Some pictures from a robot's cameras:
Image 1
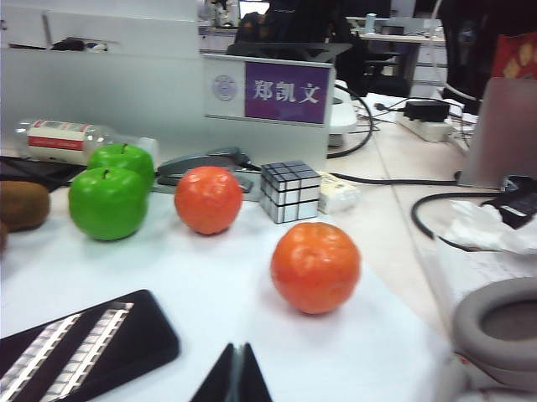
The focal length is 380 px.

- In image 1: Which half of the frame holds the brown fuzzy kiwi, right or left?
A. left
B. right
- A
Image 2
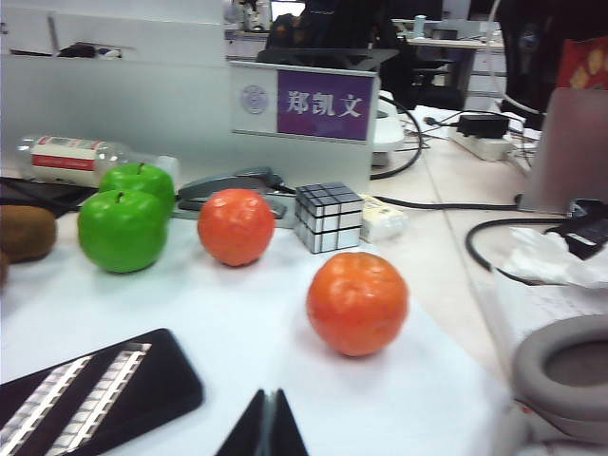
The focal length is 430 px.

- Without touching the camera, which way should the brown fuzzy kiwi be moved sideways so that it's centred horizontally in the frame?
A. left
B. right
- B
